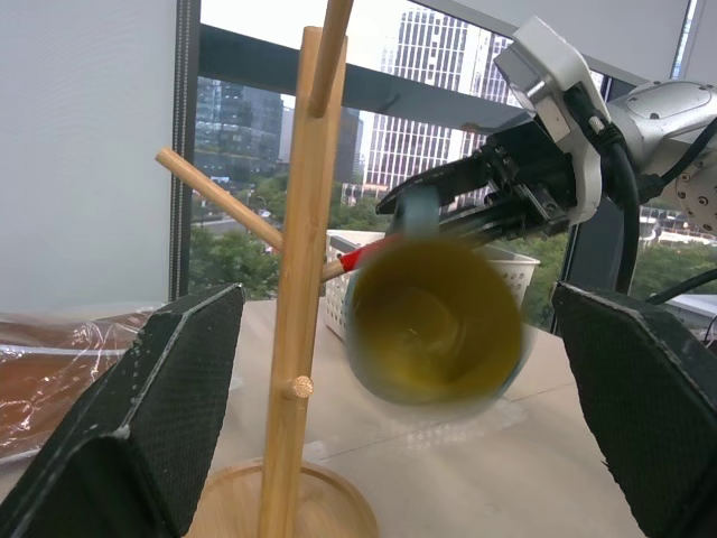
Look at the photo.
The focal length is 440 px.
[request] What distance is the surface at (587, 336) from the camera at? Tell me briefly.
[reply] Depth: 3.4 in.
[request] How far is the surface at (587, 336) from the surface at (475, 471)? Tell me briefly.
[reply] Estimated: 12.3 in.
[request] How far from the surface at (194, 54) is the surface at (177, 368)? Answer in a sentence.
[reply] It comes to 27.6 in.
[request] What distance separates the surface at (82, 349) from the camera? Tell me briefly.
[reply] 11.9 in.
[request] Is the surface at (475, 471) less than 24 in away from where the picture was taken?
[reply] yep
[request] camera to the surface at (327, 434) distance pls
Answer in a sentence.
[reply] Its depth is about 15.1 in.
